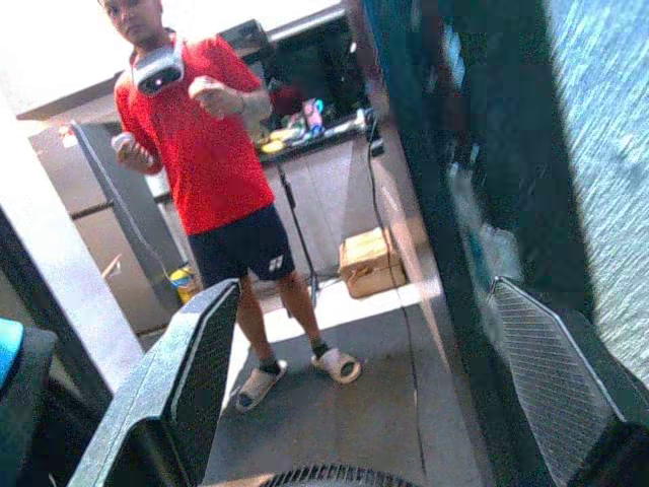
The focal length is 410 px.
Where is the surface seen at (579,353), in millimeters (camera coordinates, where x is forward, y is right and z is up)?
(76, 47, -22)

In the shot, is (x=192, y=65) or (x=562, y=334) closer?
(x=562, y=334)

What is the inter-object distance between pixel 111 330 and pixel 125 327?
0.059 meters

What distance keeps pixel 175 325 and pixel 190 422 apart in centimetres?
2.2

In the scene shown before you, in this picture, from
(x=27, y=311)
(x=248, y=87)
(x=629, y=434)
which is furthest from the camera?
(x=248, y=87)

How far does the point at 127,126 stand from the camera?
1213mm

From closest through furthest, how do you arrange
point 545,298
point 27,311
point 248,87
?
point 545,298, point 27,311, point 248,87

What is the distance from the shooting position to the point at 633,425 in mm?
63

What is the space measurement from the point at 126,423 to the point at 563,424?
8.0 centimetres

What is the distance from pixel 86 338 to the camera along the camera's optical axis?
102.6 centimetres

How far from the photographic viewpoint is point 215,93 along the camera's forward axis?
105.9cm

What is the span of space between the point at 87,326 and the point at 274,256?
0.534 metres

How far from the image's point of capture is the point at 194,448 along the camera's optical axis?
7.5cm

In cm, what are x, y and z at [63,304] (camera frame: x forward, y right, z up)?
(99.1, -63.7, -16.5)

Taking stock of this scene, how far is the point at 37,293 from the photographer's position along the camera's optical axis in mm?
947

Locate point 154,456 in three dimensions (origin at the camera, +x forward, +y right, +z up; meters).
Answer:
(0.067, -0.028, -0.036)

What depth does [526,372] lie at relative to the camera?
9.5cm

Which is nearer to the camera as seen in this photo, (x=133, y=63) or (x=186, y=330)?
(x=186, y=330)

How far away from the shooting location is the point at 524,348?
96 millimetres

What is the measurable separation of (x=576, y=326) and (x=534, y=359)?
1.4 cm

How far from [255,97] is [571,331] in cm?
123.6

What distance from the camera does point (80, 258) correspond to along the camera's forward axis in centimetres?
108.9

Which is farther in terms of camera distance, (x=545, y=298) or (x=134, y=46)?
(x=134, y=46)
